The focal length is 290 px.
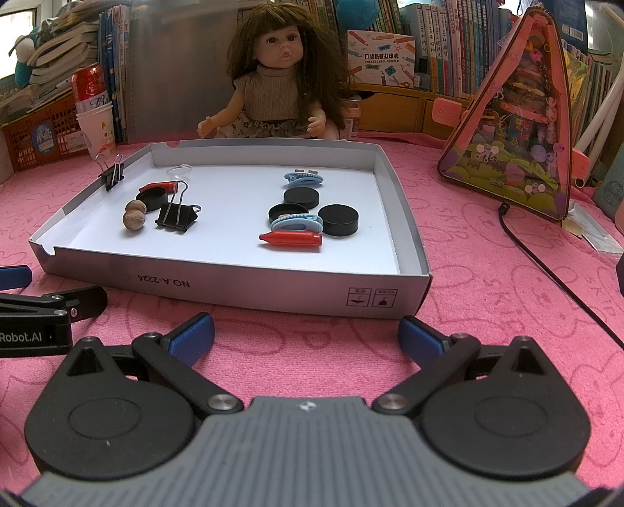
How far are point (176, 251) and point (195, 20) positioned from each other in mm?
444

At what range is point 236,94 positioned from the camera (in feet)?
1.272

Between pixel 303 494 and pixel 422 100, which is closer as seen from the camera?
pixel 303 494

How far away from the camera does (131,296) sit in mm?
167

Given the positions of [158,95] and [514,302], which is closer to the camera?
[514,302]

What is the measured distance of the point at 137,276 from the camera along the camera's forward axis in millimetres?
158

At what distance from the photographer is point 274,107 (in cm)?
38.1

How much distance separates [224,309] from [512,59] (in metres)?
0.361

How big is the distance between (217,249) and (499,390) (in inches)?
7.89

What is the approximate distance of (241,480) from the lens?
0.110 ft

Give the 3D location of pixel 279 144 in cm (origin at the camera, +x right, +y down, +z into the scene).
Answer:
(-3.4, -12.3, 32.9)

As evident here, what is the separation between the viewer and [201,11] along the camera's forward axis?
358mm

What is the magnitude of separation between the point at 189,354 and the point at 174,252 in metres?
0.127

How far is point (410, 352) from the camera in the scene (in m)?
0.128

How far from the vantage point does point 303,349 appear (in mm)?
149

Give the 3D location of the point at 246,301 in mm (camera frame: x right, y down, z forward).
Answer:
(-35, 30, 161)

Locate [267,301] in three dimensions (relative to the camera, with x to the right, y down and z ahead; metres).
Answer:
(-0.023, 0.030, 0.160)

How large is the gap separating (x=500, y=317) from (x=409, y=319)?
0.274 ft

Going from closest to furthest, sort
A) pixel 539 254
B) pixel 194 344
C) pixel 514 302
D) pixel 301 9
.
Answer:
pixel 194 344 < pixel 514 302 < pixel 539 254 < pixel 301 9

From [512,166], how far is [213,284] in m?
0.339

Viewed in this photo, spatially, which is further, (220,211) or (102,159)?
(102,159)

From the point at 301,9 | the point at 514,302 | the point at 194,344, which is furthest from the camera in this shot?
the point at 301,9

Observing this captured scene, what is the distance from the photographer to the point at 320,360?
0.469 ft
